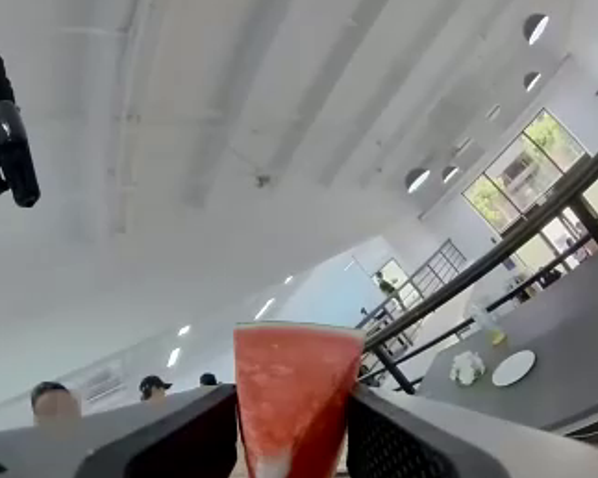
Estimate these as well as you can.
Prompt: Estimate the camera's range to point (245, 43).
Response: about 2.3 metres

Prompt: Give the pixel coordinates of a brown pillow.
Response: I'd need a view that shows the brown pillow, and this one doesn't.

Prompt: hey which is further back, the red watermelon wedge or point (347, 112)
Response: point (347, 112)

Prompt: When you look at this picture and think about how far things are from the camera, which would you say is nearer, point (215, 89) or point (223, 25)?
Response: point (223, 25)

